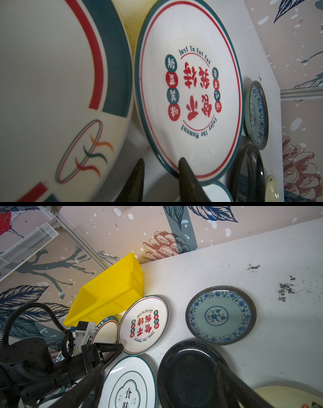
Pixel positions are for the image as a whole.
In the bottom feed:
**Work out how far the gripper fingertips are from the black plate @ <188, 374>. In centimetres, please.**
About 18.1 cm

